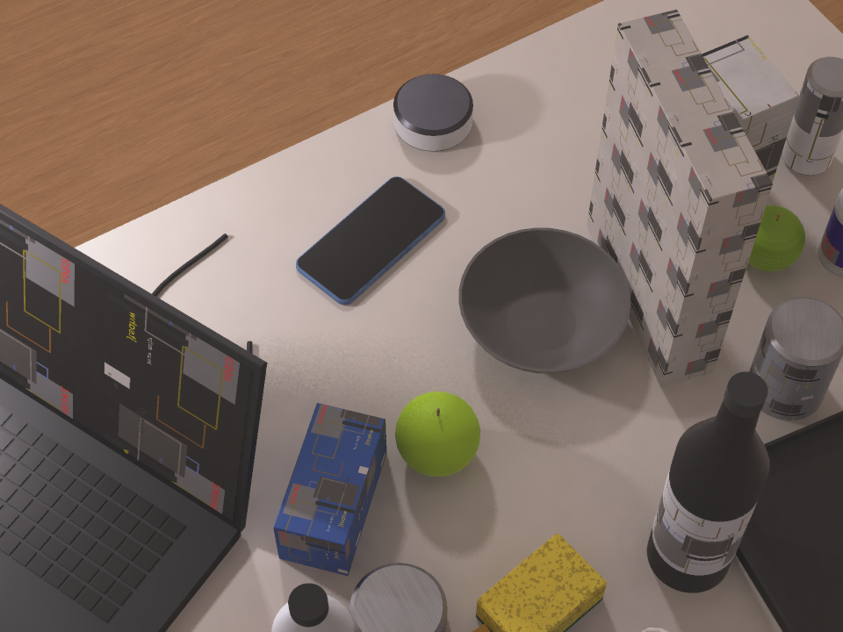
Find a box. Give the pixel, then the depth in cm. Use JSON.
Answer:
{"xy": [331, 489], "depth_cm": 137.1}

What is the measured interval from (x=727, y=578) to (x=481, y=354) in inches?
12.59

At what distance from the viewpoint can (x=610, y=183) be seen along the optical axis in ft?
4.889

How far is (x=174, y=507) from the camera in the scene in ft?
4.667

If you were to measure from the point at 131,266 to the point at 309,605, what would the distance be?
1.756ft

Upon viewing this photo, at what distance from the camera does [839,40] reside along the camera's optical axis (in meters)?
1.746

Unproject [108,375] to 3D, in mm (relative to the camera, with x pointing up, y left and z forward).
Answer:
(-53, 280, 1390)

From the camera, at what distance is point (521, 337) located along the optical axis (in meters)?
1.531

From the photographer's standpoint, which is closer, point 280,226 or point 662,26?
point 662,26

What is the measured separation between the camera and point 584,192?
1631mm

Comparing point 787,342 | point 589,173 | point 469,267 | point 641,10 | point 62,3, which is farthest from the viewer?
point 62,3

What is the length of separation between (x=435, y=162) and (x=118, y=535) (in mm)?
523

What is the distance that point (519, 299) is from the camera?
1.554 metres

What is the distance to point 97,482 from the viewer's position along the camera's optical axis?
1.435 metres

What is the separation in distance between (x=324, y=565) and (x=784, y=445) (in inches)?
17.62

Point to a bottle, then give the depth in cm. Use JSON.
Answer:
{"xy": [711, 491], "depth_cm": 123.1}

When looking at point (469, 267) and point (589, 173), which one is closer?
point (469, 267)

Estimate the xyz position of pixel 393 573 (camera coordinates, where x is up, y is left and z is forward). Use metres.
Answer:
(-0.226, 0.024, 1.363)

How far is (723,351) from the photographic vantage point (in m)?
1.527
